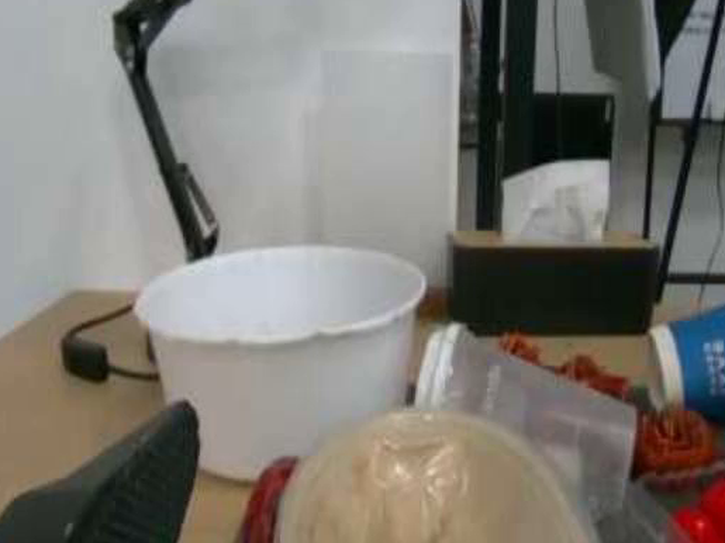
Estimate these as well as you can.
- If you stretched a string from the spot at <607, 3> straight to the spot at <555, 509>, how long would it be? Use a full sentence.
- The direct distance between the spot at <607, 3> and the spot at <555, 509> works out to 1.285m.
- Any idea how far the spot at <41, 424> is from the spot at <182, 82>? Use a full sentence.
- From the spot at <41, 424> to the spot at <182, 82> it is 0.375m.
- depth of the spot at <555, 509>
Use a full sentence.
- The z-distance from the camera to the spot at <555, 509> is 0.325m.
- what is distance of the spot at <182, 82> to the camera
Use a full sentence.
- The estimated depth of the spot at <182, 82> from the camera is 0.849m.
